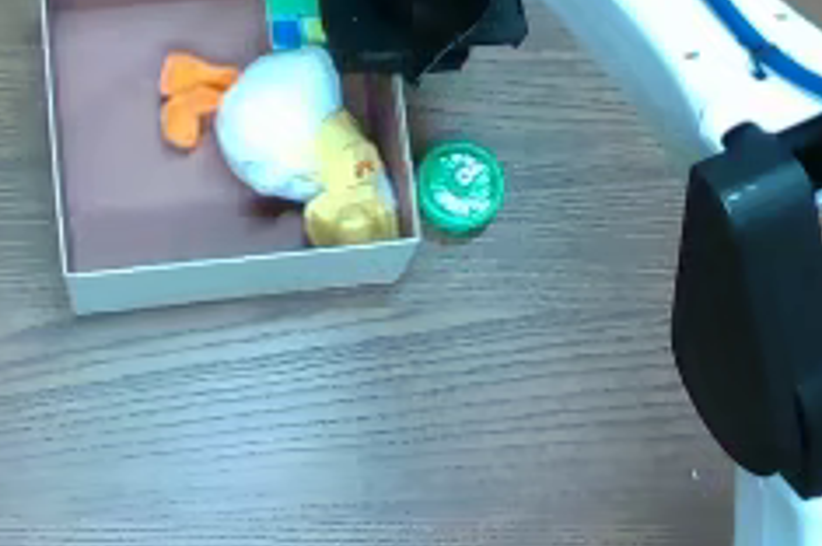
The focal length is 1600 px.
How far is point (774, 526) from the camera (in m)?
0.60
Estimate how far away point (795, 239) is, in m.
0.49
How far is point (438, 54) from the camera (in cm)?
81.7
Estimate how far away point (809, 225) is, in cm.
49.0
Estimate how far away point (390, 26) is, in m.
0.80
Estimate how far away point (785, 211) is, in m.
0.49
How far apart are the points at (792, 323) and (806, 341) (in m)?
0.009
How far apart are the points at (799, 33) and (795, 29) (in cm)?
0.3
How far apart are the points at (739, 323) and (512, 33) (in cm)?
31.4
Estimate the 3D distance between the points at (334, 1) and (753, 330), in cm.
34.3
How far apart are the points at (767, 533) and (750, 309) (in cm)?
15.5
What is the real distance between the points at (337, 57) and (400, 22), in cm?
3.5
